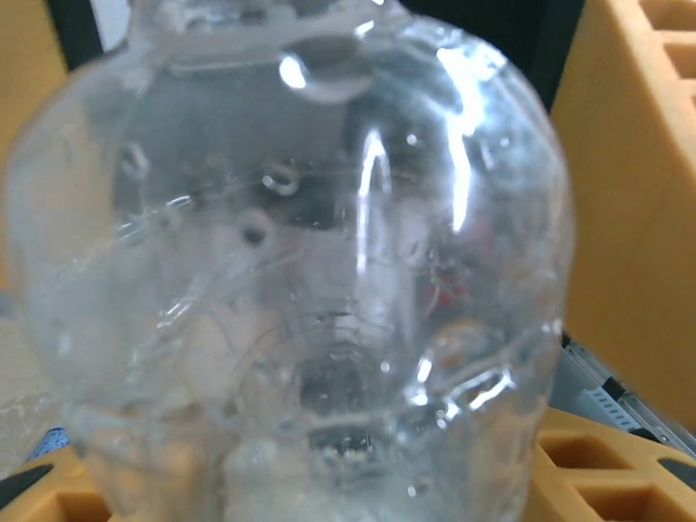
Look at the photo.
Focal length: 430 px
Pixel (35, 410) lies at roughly 0.48m from the camera.
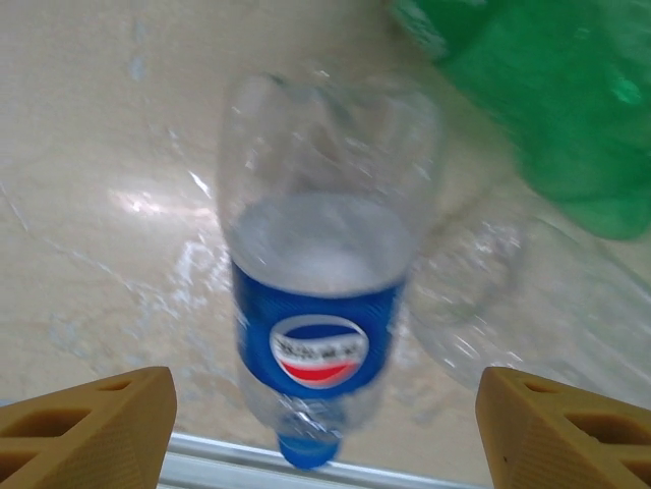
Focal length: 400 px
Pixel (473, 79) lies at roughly 0.10m from the camera.
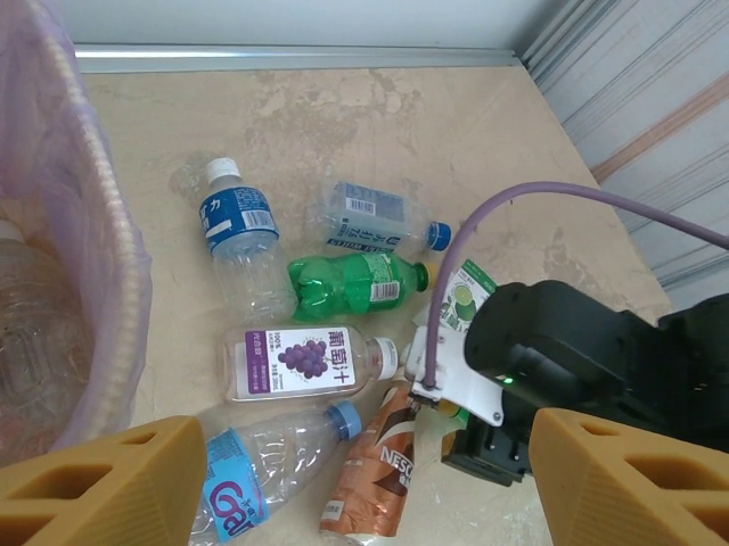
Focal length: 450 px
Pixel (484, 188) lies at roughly 0.62m from the camera.
